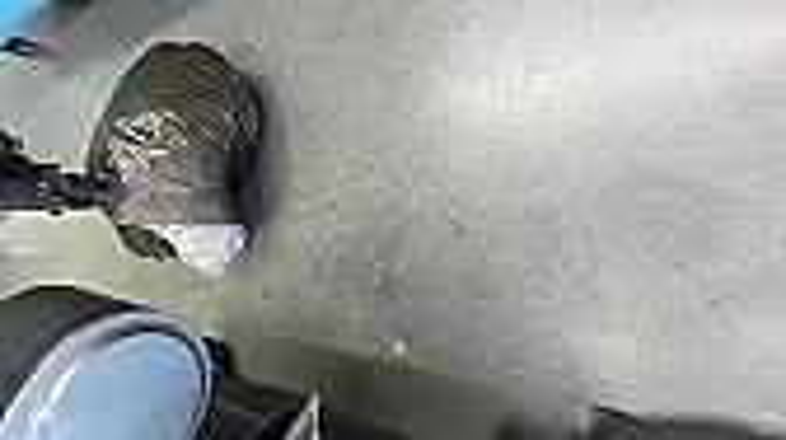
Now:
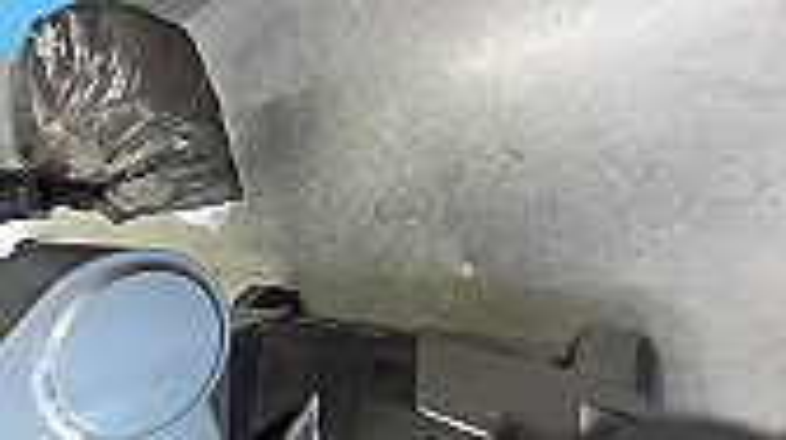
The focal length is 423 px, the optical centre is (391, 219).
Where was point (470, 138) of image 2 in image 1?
[412, 203]
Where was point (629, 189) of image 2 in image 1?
[572, 284]
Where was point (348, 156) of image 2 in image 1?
[290, 206]
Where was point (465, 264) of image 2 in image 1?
[398, 341]
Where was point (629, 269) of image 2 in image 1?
[566, 375]
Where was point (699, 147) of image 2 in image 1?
[648, 248]
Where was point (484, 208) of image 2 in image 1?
[421, 282]
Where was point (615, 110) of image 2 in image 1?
[561, 194]
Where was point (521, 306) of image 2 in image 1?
[453, 397]
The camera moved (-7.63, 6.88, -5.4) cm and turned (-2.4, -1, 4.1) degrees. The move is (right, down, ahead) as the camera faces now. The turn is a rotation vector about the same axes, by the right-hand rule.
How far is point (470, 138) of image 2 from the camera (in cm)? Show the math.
In image 1: (412, 203)
Lens distortion: small
With the camera's turn undone = (412, 203) rotated by (2.4, 1, -4.1) degrees = (418, 183)
Shift in x = 418 - 470 = -52 px
Pixels from centre = 418 - 391 = 27 px
Depth = (focal length * move right - pixels from centre * move ahead) / shift = (423 * (-7.63) - 27 * (-5.4)) / (-52) = (-3227.49 - (-145.8)) / (-52) = -3081.69 / (-52) = 59.3 cm
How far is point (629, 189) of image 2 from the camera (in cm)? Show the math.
In image 1: (572, 284)
Lens distortion: small
With the camera's turn undone = (572, 284) rotated by (2.4, 1, -4.1) degrees = (583, 253)
Shift in y = 253 - 189 = 64 px
Pixels from centre = 253 - 219 = 34 px
Depth = (focal length * move down - pixels from centre * move ahead) / shift = (423 * 6.88 - 34 * (-5.4)) / 64 = (2910.24 - (-183.6)) / 64 = 3093.84 / 64 = 48.3 cm
